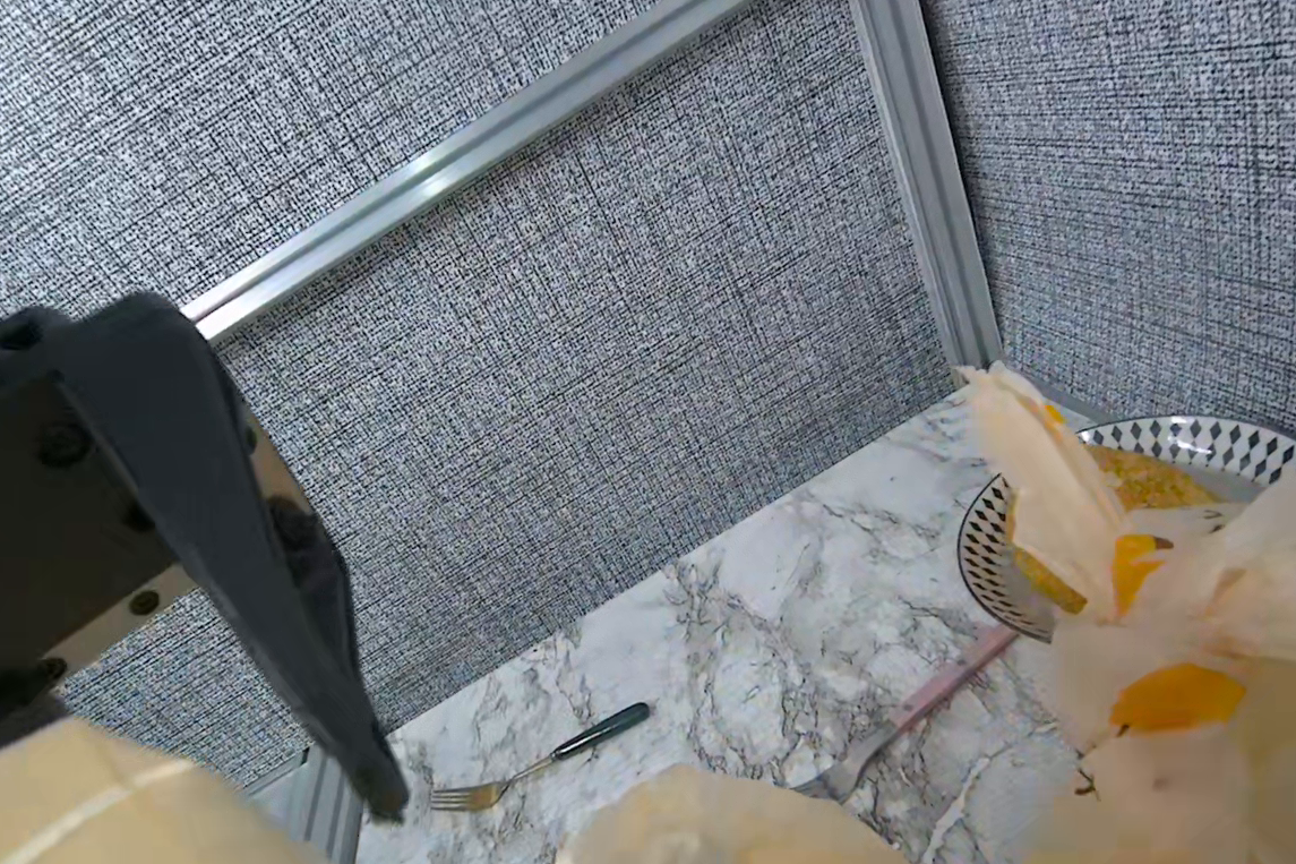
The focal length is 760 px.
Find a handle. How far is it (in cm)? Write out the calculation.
Location: (631, 717)
Opposite edges: (552, 756), (650, 706)
Apparent size = √((650 − 552)² + (756 − 706)²) = 110 px
Real size ≈ 9.1 cm
Depth = focal length × real size ÷ apparent size = 760 × 9.1 ÷ 110 = 62.9 cm
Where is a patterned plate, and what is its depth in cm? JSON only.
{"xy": [1235, 453], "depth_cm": 49.5}
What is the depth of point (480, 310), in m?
0.695
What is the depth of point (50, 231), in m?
0.594
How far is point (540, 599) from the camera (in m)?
0.827
